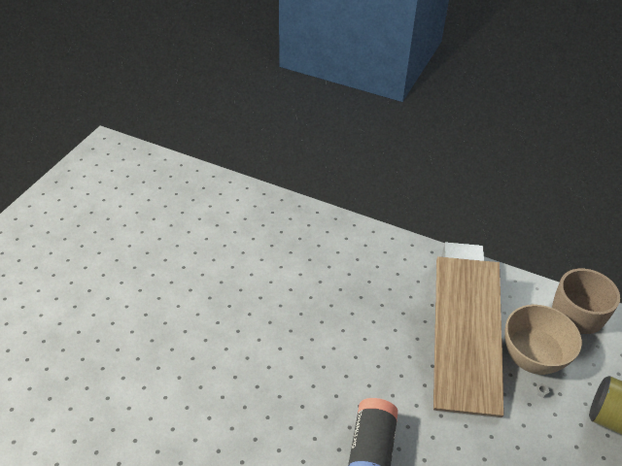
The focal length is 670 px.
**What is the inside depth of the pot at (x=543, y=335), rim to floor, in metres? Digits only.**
0.041

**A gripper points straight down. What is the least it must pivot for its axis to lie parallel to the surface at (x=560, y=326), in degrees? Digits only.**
16

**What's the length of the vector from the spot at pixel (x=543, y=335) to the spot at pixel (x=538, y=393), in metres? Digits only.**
0.105

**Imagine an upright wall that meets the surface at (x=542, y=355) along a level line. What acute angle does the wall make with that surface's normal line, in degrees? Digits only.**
0

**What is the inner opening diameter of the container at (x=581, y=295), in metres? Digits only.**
0.078

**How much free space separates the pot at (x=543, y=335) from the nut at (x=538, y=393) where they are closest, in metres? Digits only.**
0.014

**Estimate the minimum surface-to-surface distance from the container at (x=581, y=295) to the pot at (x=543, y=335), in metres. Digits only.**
0.014

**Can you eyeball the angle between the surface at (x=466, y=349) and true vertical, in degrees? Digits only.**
75

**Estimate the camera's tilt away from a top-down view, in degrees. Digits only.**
43

